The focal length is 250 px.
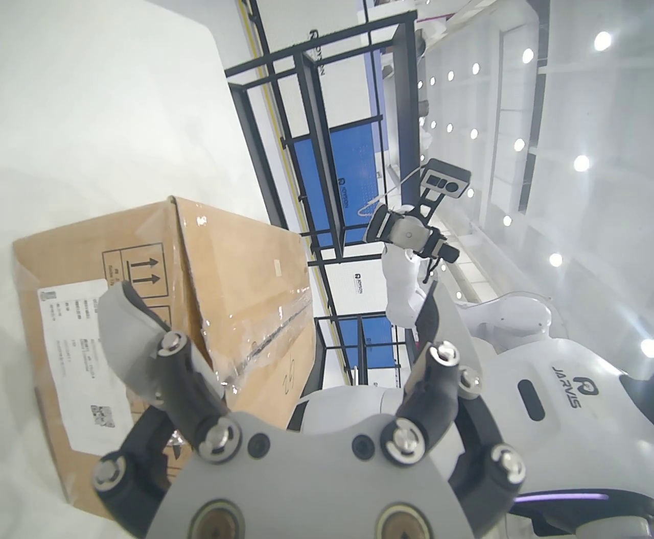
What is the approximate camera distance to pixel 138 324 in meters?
0.084

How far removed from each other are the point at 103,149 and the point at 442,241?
44.0 centimetres

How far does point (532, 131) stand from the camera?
350.2cm

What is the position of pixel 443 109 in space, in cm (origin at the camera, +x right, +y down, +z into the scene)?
(252.2, -317.6, 455.2)

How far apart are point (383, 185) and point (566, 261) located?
10.280 ft

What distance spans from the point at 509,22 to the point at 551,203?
9.121 feet

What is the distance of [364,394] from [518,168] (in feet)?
16.588

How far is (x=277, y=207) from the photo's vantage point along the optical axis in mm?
1362

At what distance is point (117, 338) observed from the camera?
8.1cm

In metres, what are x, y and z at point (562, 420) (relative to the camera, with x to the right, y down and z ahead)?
(0.358, 0.211, 0.318)

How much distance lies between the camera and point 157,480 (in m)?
0.068

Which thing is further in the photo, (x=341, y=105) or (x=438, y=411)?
(x=341, y=105)

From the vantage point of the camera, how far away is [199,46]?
45.5 cm

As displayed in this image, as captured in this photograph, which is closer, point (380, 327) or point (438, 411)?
point (438, 411)

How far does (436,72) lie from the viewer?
4.265 meters

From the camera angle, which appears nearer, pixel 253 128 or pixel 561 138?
pixel 253 128

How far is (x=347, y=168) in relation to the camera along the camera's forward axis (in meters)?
2.884
